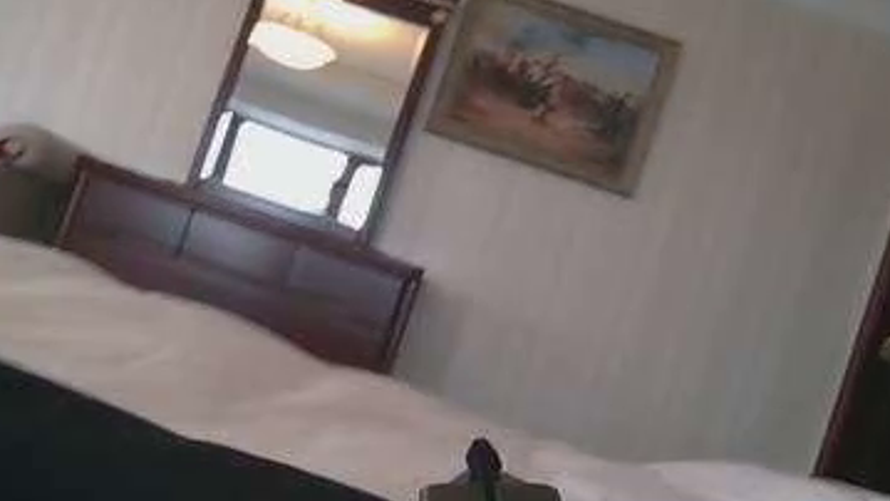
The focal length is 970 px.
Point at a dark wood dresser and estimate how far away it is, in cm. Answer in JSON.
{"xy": [326, 293], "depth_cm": 308.5}
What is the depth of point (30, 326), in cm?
78.5
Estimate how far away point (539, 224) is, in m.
3.579
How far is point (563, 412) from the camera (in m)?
3.546
